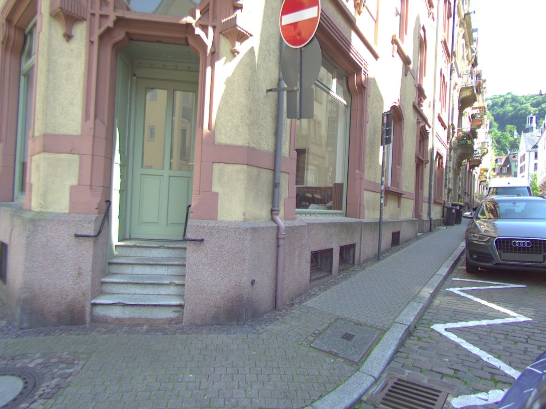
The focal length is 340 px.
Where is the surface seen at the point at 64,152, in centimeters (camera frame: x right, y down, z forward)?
(-227, -54, 364)

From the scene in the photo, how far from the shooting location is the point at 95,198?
367 cm

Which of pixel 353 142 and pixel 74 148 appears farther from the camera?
pixel 353 142

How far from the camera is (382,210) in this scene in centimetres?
840

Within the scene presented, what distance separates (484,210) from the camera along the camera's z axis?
29.9ft

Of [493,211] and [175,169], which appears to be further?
[493,211]

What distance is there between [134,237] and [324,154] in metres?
5.63

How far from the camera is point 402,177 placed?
9.89m

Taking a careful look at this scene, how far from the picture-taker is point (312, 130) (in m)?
9.13

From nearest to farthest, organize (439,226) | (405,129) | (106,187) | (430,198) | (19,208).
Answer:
(106,187)
(19,208)
(405,129)
(430,198)
(439,226)

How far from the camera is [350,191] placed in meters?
7.17

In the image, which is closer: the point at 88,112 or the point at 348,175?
the point at 88,112

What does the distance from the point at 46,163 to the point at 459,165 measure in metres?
24.2

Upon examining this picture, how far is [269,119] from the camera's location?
4203mm

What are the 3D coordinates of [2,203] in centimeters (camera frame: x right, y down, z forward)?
(-417, -1, 514)

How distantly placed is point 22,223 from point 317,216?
425 cm

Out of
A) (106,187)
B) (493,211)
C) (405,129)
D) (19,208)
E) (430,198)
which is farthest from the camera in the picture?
(430,198)

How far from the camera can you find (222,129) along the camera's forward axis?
3877mm

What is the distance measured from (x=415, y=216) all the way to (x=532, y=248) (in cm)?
683

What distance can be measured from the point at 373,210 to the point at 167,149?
16.4 feet

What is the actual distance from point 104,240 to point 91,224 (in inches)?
14.2

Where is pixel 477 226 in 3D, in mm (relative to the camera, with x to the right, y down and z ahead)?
(4129, 418, 6944)

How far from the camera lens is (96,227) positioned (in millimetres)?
3592
